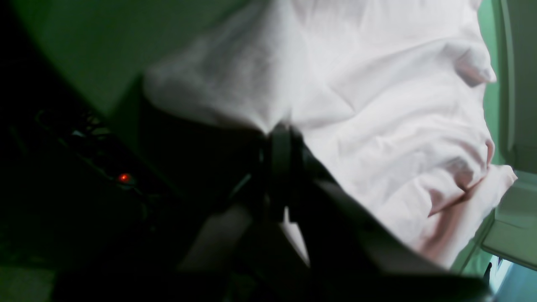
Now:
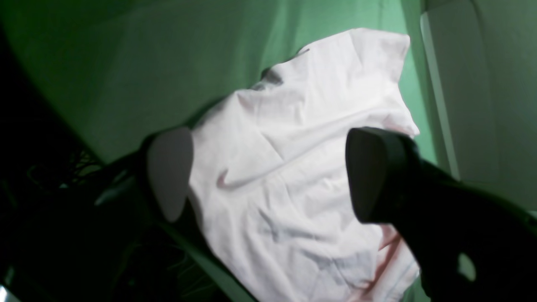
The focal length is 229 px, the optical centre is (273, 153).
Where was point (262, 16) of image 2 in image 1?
out of view
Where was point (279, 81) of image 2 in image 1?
out of view
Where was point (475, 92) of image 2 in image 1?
out of view
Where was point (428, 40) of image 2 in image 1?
out of view
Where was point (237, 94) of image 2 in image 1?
out of view
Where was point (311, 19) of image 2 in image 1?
out of view
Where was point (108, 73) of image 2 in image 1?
out of view
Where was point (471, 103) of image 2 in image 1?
out of view
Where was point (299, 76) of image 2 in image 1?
out of view
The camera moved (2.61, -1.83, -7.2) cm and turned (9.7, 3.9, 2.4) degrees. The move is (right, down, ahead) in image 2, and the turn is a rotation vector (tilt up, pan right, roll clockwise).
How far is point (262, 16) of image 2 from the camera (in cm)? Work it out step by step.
Match in image 1: out of view, so can't triangulate
Estimated depth ≈ 29.6 cm
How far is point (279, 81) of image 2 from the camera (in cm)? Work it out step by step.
Match in image 1: out of view, so can't triangulate
Estimated depth ≈ 30.6 cm
